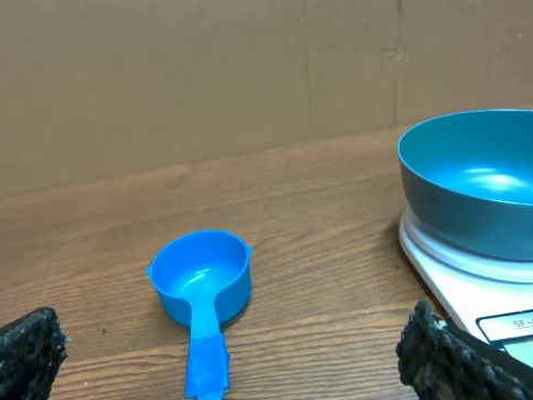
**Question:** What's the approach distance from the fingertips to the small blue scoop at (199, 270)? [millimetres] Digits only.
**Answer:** 219

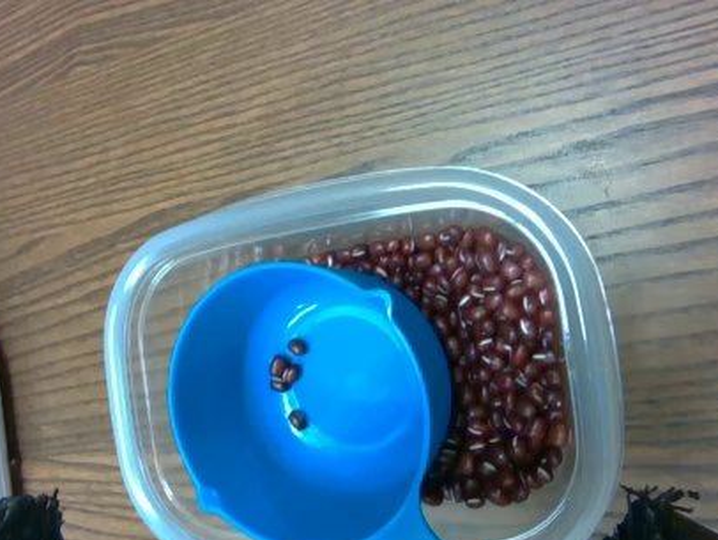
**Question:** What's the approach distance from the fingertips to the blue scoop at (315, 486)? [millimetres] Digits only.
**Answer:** 83

